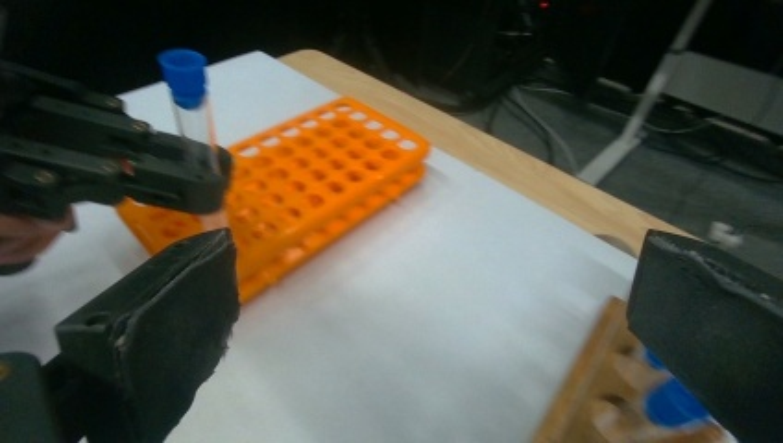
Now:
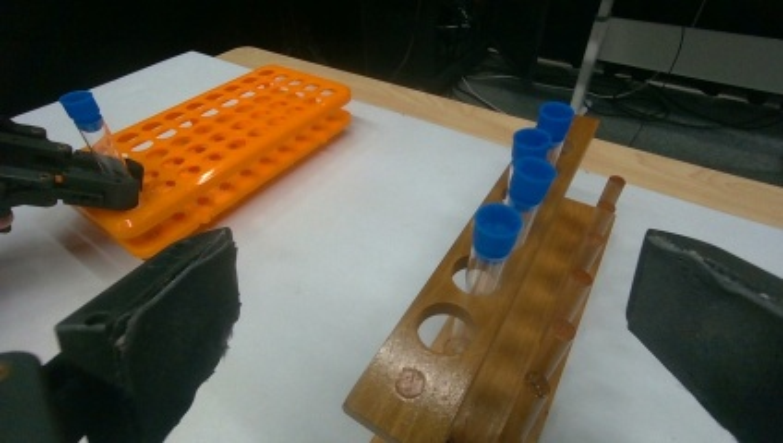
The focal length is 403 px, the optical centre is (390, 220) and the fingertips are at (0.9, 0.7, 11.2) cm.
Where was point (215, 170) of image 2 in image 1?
[294, 229]
